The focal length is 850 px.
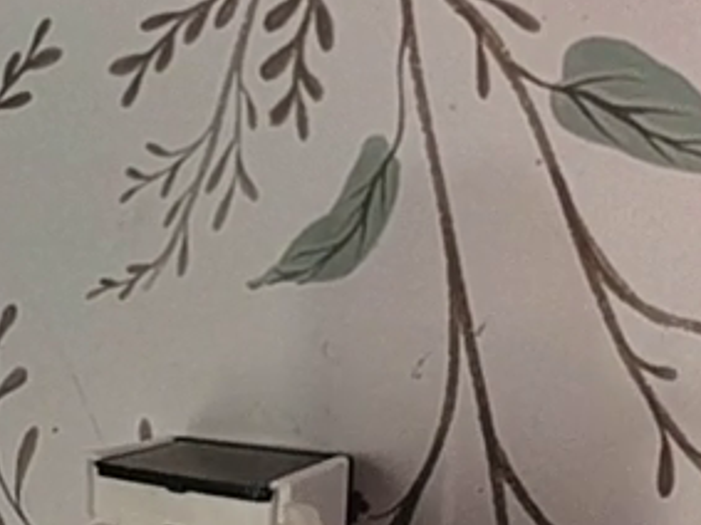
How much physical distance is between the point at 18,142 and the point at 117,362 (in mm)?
41

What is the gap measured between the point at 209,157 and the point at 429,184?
1.29 inches

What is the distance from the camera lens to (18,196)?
13.1 cm

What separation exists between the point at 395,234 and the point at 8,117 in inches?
2.73

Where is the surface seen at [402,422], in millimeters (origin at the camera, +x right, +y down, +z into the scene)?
(7, 21, 111)

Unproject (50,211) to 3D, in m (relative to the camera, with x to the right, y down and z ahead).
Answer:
(-0.048, -0.008, 0.129)

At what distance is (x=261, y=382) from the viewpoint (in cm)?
11.7

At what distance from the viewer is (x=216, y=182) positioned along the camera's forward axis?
0.395 ft

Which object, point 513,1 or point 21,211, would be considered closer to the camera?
point 513,1

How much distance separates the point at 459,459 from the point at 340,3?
6.5cm

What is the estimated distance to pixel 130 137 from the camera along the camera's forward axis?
12.5cm

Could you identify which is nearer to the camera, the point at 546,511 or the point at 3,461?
the point at 546,511

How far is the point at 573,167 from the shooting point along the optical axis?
10.6cm

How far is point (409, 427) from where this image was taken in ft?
0.363

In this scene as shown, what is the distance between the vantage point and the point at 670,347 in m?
0.101

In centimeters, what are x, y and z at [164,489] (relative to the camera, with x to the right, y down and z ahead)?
(-2.1, 2.6, 9.2)

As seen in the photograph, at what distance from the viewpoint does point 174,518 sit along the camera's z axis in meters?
0.092

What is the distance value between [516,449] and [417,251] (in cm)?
2.9

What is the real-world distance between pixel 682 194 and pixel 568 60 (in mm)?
23

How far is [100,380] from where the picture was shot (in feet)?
0.409

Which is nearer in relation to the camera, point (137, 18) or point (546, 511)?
point (546, 511)
